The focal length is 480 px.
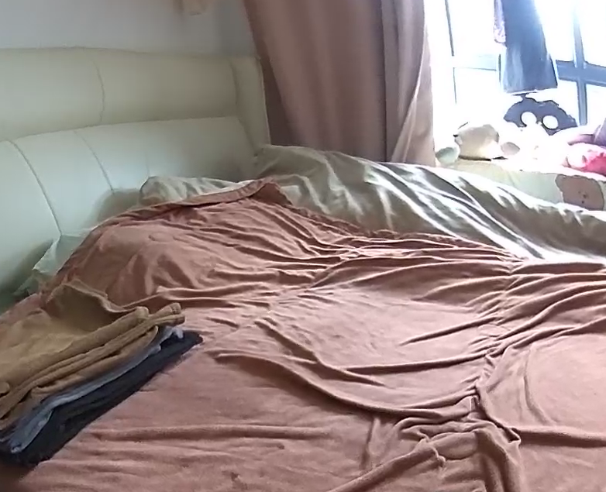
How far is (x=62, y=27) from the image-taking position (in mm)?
1250

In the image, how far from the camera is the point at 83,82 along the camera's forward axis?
126.7 centimetres

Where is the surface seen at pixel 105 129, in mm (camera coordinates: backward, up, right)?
(-1314, 352, -535)

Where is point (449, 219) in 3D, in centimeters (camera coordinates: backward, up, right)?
(-113.0, 7.2, 33.7)

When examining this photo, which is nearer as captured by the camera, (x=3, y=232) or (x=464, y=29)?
(x=3, y=232)

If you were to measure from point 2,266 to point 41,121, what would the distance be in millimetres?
418

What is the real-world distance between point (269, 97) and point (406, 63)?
0.692 meters

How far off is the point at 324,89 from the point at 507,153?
680 mm

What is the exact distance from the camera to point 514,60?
185.2 cm

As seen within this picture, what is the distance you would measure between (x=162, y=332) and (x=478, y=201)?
0.924 meters

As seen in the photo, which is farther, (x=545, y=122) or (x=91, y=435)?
(x=545, y=122)

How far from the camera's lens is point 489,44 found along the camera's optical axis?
6.800 ft

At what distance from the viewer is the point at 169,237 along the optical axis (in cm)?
98.6

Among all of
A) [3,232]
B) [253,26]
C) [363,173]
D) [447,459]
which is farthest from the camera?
[253,26]

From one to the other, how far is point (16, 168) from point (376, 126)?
1074 mm

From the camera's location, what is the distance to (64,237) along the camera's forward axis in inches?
42.59

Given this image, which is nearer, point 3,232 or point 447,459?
point 447,459

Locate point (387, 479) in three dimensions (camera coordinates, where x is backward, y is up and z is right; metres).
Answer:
(-0.420, -0.208, 0.083)

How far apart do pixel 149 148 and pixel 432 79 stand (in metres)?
0.881

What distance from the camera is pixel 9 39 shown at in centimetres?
111.0

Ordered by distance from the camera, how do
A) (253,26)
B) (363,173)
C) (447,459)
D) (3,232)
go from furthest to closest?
(253,26)
(363,173)
(3,232)
(447,459)

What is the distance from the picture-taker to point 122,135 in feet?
4.476

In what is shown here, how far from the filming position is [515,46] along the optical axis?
1.835m
